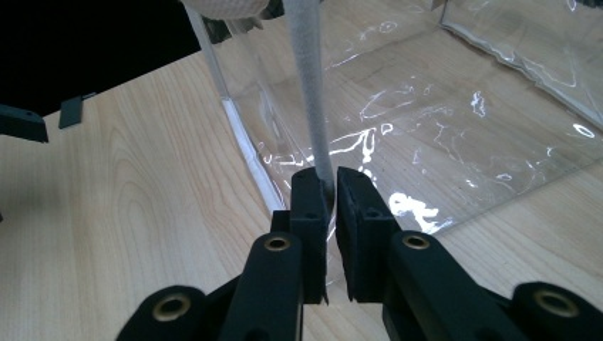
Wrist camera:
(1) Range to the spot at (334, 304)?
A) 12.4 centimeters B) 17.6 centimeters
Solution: B
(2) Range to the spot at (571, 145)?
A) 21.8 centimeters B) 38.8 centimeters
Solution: A
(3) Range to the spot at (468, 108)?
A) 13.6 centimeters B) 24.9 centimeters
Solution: B
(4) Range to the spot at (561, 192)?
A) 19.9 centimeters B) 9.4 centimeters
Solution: A
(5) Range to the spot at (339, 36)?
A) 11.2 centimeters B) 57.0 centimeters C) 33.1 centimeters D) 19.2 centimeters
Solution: C
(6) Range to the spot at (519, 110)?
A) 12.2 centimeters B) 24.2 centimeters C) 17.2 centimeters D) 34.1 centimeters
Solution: B
